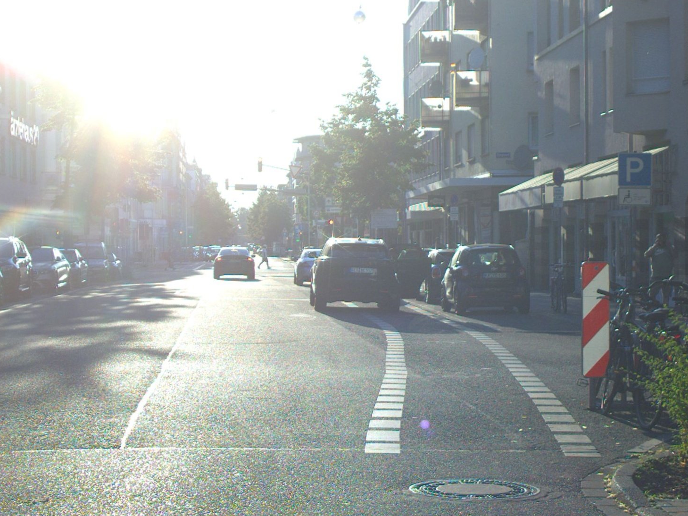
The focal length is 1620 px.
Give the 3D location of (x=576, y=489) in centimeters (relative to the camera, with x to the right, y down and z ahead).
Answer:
(144, 143, 1007)

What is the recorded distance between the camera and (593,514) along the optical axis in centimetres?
907

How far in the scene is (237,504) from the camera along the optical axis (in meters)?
9.34

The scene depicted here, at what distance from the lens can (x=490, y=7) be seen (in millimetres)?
62194

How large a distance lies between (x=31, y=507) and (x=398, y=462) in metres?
2.82

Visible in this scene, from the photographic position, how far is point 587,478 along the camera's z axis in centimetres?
1053

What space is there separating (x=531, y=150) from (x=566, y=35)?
40.8 feet

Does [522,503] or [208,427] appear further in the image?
[208,427]

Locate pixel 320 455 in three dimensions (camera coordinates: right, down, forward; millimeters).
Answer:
(-163, 1374, 11287)

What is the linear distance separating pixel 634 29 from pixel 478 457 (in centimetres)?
2684

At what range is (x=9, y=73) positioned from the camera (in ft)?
221

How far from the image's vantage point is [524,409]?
14536mm

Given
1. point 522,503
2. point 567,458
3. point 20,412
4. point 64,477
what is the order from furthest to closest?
point 20,412, point 567,458, point 64,477, point 522,503

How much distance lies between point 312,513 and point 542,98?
53440 mm

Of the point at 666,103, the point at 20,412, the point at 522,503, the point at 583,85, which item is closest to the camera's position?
the point at 522,503

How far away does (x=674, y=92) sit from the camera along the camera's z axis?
36.5 metres

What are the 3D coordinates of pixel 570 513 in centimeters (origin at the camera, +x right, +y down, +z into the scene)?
(128, 143, 914)

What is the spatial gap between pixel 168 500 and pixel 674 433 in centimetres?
515

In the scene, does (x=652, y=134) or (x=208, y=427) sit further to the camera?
(x=652, y=134)

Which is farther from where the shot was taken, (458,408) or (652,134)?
(652,134)

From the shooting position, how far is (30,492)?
968cm

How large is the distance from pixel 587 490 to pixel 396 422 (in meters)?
3.55

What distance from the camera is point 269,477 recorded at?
1045 centimetres
